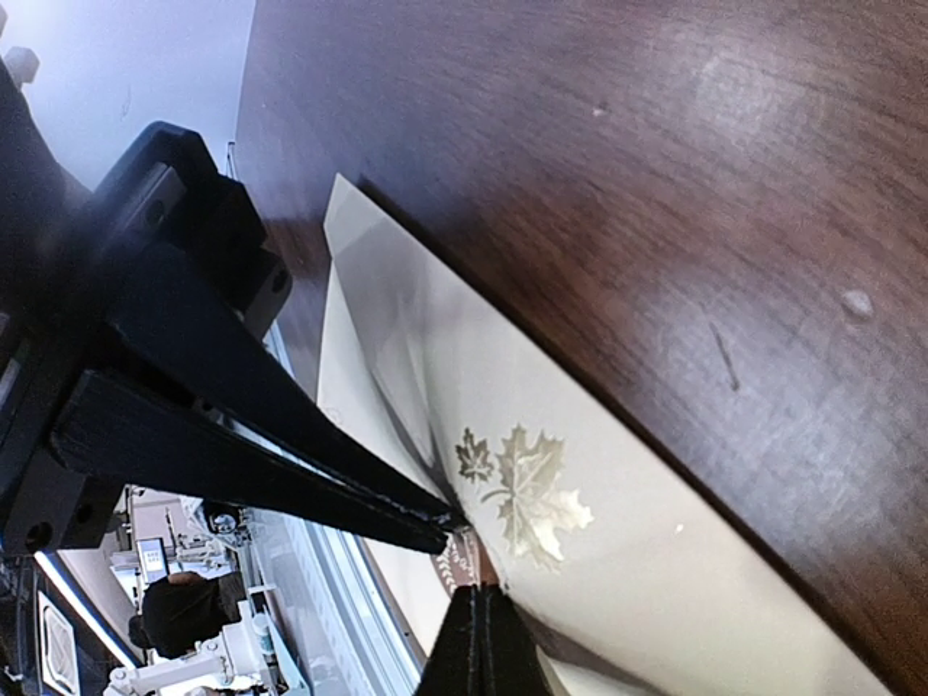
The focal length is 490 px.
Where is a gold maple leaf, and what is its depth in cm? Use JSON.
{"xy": [471, 453], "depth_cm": 9.8}
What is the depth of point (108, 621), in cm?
351.6
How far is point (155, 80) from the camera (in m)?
0.43
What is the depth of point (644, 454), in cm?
6.3
